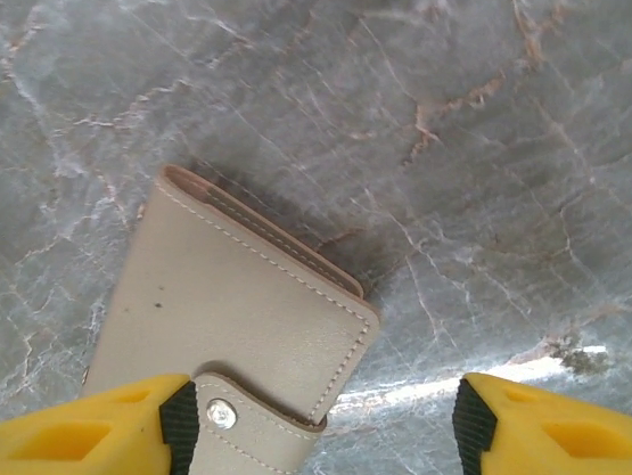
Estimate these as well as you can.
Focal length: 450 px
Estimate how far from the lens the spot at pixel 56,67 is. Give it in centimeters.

roughly 15.1 cm

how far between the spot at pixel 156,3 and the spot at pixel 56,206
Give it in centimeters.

roughly 8.5 cm

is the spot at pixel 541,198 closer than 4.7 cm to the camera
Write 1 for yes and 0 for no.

0

